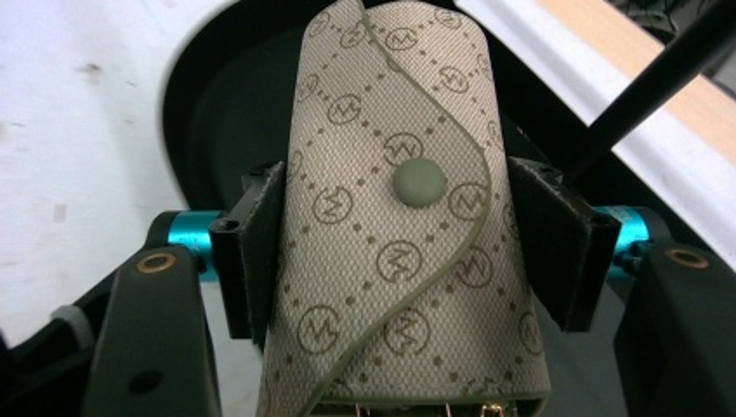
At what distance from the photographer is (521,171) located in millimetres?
96

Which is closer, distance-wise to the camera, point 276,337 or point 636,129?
point 276,337

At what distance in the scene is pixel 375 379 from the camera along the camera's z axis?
7.3 centimetres

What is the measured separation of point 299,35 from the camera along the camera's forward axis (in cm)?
20.5

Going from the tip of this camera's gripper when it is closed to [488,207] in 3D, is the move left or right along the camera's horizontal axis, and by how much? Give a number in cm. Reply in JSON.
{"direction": "right", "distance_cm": 1.9}

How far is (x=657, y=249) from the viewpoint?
0.07m

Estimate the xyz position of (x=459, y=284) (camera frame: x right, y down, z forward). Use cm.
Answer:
(2.0, 1.6, 8.0)

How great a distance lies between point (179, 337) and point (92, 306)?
28 mm

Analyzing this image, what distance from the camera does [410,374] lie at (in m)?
0.07

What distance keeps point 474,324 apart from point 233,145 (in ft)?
0.46

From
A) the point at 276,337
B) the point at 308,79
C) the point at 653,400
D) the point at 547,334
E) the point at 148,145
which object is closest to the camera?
the point at 653,400

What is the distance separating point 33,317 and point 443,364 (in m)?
0.15

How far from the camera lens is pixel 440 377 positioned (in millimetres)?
73

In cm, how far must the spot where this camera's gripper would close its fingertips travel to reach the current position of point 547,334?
8.7

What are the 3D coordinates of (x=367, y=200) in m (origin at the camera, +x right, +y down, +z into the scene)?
(0.000, -0.002, 0.087)

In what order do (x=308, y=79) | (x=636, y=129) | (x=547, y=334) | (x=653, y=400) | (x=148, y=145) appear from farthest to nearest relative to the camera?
(x=636, y=129) > (x=148, y=145) > (x=547, y=334) > (x=308, y=79) > (x=653, y=400)

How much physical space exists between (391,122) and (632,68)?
0.22 m

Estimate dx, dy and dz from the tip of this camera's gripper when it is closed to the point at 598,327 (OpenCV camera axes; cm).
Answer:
(8.5, 4.2, 4.1)

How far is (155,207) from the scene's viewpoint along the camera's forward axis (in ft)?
0.53

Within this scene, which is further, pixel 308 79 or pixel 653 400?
pixel 308 79

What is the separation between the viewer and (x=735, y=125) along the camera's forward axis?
0.757 feet

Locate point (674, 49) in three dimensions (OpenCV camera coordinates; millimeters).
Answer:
(88, -45, 107)

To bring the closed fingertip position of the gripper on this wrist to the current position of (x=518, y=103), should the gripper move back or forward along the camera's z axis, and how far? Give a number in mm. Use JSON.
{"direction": "forward", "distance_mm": 69}

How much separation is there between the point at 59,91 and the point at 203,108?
72mm

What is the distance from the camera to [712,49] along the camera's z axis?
10.1cm

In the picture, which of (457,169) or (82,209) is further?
(82,209)
